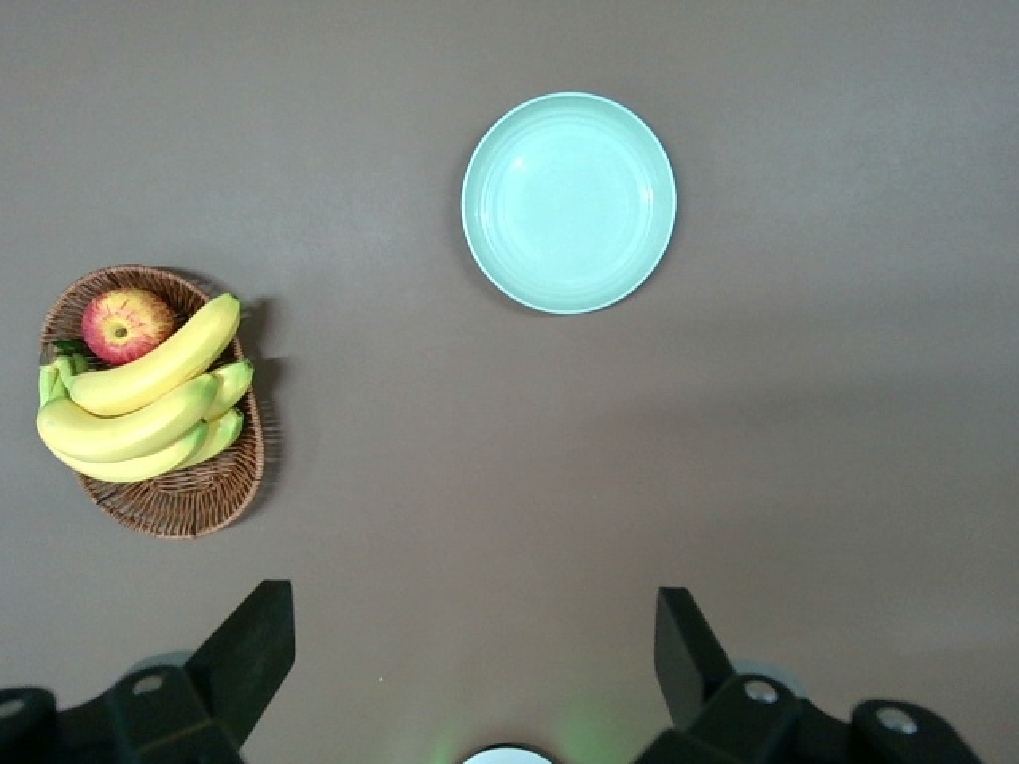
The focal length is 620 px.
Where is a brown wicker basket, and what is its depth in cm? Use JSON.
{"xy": [188, 502], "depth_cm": 64.7}
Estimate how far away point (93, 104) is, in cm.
58.1
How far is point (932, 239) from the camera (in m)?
0.595
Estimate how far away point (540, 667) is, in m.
0.690
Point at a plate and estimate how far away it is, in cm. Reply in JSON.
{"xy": [567, 202], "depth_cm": 58.8}
